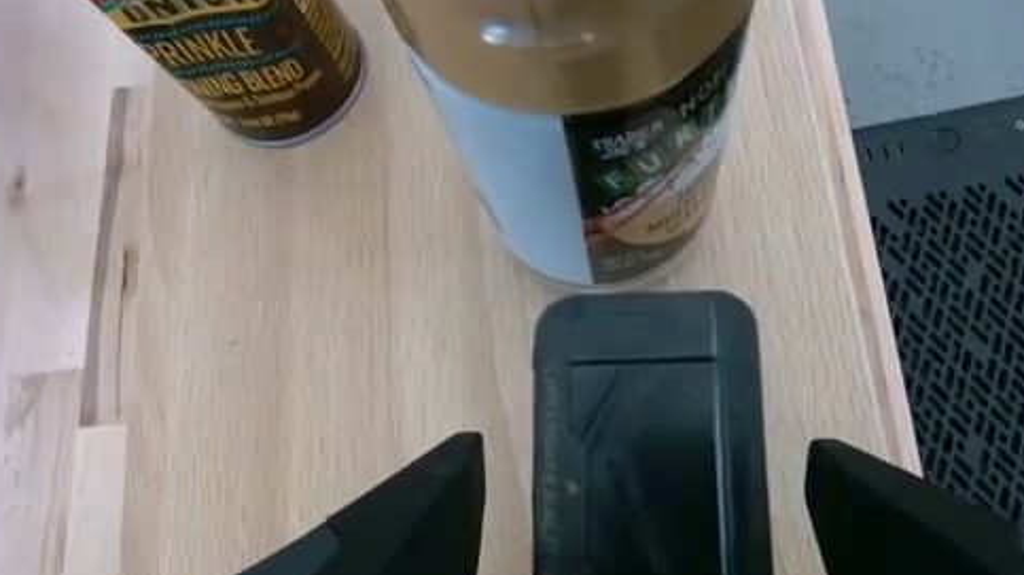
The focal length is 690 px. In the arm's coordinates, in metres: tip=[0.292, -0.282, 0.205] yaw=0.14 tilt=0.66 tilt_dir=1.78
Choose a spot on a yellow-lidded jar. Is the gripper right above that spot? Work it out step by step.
Yellow-lidded jar: at (251, 47)
Spot straight below the gripper: (650, 465)
Offset right in the image ~ -0.096 m
Offset up in the image ~ 0.106 m
Image right, in the arm's axes = (cos(yaw), sin(yaw)) = (cos(0.14), sin(0.14)) = (0.990, 0.140)
Image up, in the arm's axes = (-sin(yaw), cos(yaw)) = (-0.140, 0.990)
Move = offset right * image right + offset up * image up = -0.096 * (0.990, 0.140) + 0.106 * (-0.140, 0.990) = (-0.110, 0.091) m
Goal = tip + move = (0.292, -0.282) + (-0.110, 0.091) = (0.182, -0.191) m
Length of the move = sqrt((-0.110)**2 + 0.091**2) = 0.143 m
Lined up (within 0.02 m)? 0.143 >= 0.02, so no
